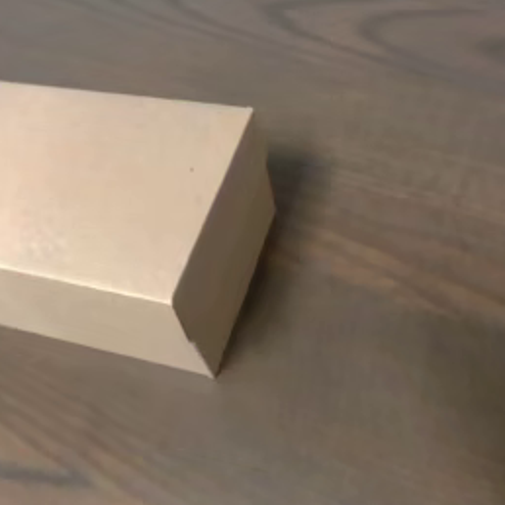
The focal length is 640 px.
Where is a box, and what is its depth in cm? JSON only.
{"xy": [79, 218], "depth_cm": 34.1}
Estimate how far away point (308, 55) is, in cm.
52.9
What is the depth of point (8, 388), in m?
0.415
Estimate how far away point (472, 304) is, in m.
0.394
